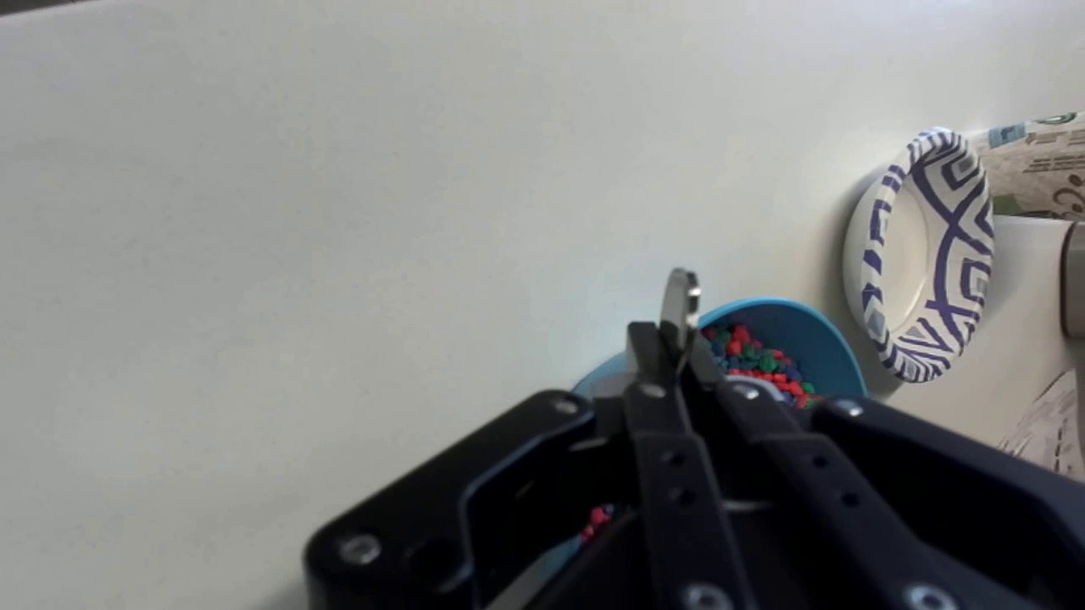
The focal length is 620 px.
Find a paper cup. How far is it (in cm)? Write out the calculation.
Position in the image: (1039, 164)
Endpoints: (1024, 122), (1024, 215)
Apparent size = 215 − 122 = 93 px
Real size ≈ 6.2 cm
Depth = focal length × real size / apparent size = 620 × 6.2 / 93 = 41.3 cm
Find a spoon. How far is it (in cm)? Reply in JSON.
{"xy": [681, 305], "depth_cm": 15.0}
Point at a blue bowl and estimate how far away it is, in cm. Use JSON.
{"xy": [822, 349], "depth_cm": 26.3}
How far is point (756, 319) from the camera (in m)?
0.250
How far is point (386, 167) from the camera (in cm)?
21.2
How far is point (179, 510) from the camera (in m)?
0.188
